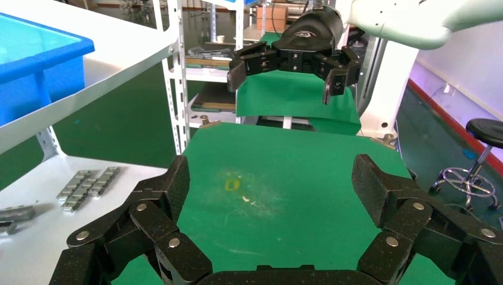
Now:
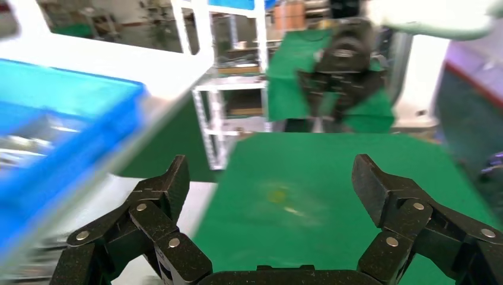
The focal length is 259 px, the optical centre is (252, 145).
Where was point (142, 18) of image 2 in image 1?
[121, 1]
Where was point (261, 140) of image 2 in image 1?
[226, 129]
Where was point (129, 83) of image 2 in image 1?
[75, 37]
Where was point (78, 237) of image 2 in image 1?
on the gripper
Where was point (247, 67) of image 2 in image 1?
[222, 60]
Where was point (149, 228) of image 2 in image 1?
on the gripper
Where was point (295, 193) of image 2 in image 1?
[252, 183]
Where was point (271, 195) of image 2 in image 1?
[228, 183]
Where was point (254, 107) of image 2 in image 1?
[226, 102]
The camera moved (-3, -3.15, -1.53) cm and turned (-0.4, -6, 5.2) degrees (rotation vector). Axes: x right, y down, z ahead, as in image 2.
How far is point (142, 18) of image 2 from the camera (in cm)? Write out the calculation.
Match in image 1: (121, 1)
Lens distortion: small
Without the rotation = (121, 1) rotated by (0.4, 6, -5.2) degrees = (141, 16)
Disparity in y = 16 − 18 = -2 px, too small to triangulate
Depth ≈ 462.2 cm
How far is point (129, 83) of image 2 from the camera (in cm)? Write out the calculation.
Match in image 1: (75, 37)
Lens distortion: small
Without the rotation = (75, 37) rotated by (0.4, 6, -5.2) degrees = (104, 56)
Disparity in y = 56 − 83 = -27 px
Pixels from centre = 56 − 145 = -89 px
Depth = (focal length × move down − pixels from centre × move ahead) / disparity = (259 × (-3.15) − (-89) × (-1.53)) / (-27) = (-815.85 − 136.17) / (-27) = -952.02 / (-27) = 35.3 cm
